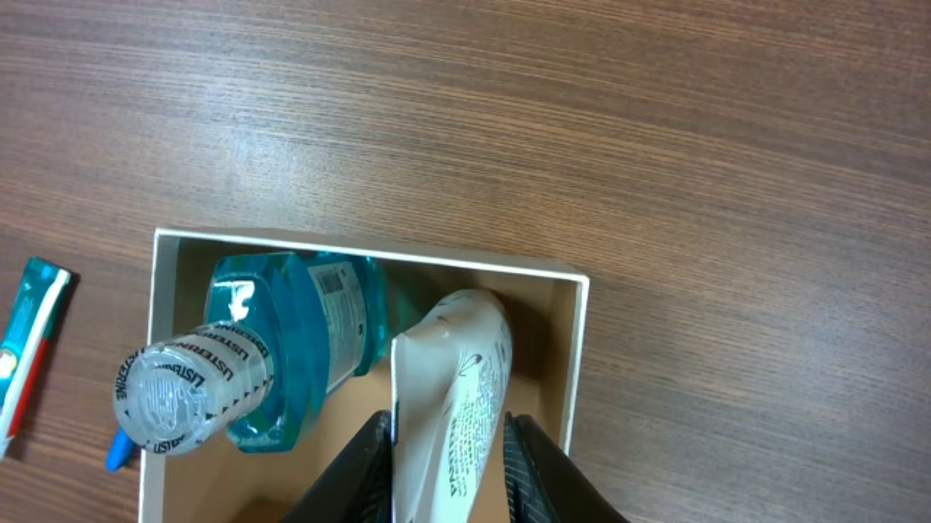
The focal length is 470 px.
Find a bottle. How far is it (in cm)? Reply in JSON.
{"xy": [298, 329], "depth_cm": 16.8}
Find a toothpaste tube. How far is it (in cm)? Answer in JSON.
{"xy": [47, 278], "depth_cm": 30.7}
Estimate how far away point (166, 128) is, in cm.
30.2
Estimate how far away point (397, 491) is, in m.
0.084
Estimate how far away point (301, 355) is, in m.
0.166
